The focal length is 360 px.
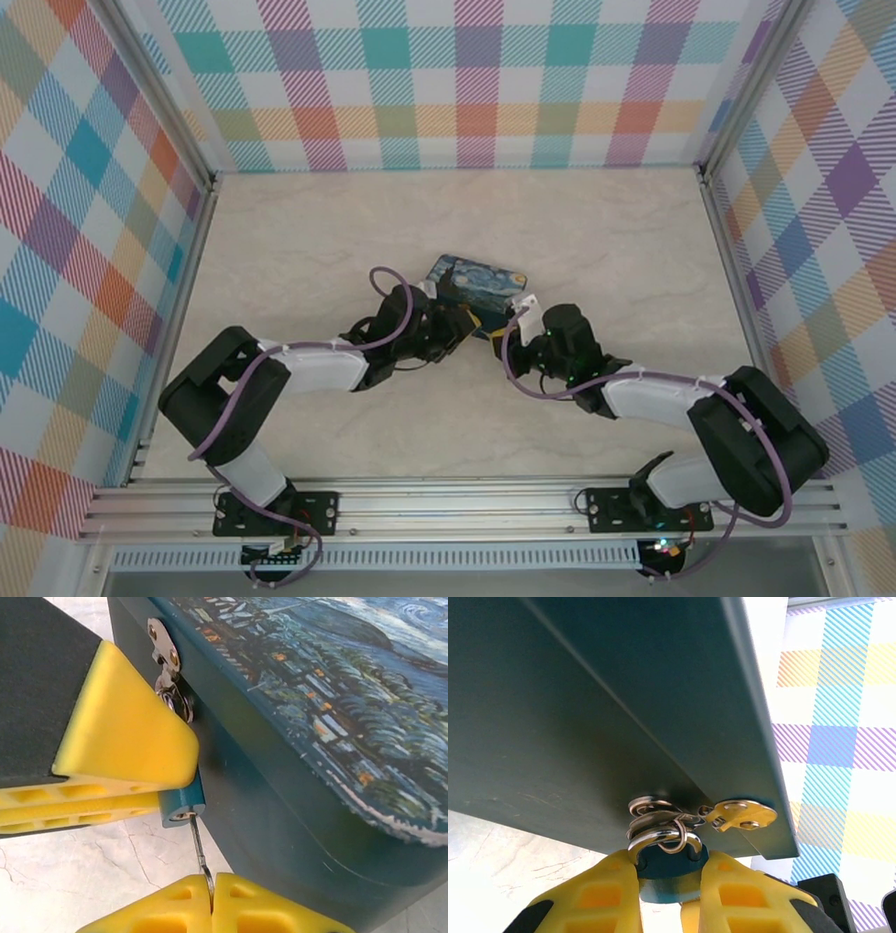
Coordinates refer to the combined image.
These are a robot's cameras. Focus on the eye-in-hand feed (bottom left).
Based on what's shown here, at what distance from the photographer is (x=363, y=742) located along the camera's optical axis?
78 millimetres

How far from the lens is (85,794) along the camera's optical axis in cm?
8.7

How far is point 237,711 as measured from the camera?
0.307ft

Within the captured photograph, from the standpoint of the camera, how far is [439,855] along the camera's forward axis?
6.6 centimetres

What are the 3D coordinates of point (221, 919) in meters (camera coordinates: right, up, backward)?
(-0.001, -0.030, -0.069)

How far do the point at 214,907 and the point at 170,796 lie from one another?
1.47 inches

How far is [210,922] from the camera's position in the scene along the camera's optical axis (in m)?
0.068

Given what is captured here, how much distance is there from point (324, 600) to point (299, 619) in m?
0.016

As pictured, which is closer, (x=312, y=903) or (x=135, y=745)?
(x=135, y=745)

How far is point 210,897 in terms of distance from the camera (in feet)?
0.258

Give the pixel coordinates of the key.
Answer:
[197,845]

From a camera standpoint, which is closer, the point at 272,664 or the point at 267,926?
the point at 267,926

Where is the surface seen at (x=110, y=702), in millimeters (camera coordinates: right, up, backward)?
(-26, 14, -82)

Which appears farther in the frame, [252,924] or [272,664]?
[272,664]

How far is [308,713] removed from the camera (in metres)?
0.083

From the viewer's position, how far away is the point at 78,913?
18.4 cm

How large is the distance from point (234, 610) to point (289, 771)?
2.26 inches

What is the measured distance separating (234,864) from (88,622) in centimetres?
27.2
